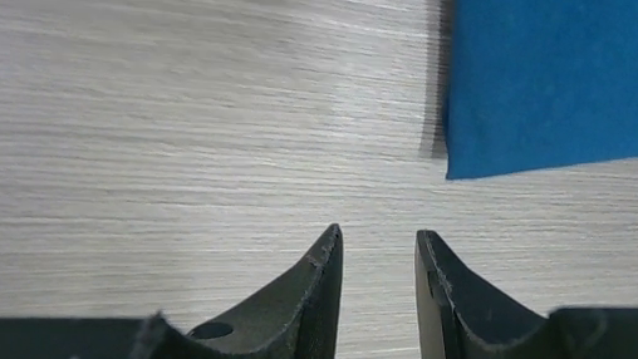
Teleop check — nudging the hand 29 centimeters forward, would it still be short of the blue cloth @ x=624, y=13? No.
hmm, the blue cloth... left of my hand or right? Right.
